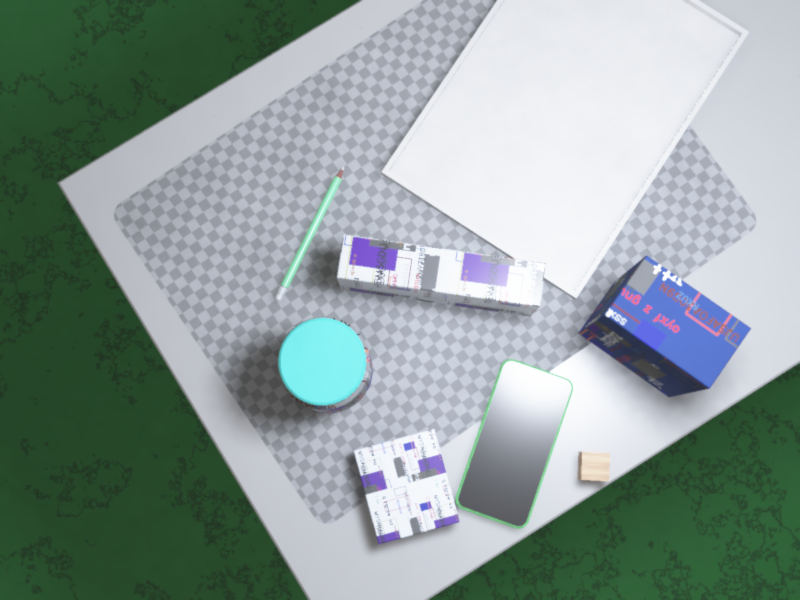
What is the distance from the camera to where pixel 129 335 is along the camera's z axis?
6.433ft

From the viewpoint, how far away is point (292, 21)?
2020mm

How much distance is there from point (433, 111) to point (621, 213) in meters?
0.199

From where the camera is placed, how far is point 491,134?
1185 mm

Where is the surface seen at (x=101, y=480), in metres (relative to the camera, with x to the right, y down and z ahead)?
(-0.454, 0.274, 1.934)

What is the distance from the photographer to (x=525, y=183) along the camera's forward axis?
3.869 feet

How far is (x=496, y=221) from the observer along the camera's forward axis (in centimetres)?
117.5

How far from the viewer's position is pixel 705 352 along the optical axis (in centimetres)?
100.5

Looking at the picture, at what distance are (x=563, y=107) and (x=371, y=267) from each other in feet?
0.828

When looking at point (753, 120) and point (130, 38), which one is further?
point (130, 38)

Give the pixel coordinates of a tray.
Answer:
[562,122]

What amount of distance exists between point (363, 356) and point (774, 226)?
0.414 m

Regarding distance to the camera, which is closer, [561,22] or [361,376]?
[361,376]

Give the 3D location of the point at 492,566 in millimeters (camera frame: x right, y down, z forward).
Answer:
(139, 401, 1917)

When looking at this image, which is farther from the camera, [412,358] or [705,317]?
[412,358]

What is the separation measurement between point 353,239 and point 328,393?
0.457 feet

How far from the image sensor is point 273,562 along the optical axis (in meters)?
1.919

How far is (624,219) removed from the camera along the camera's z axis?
3.824 feet
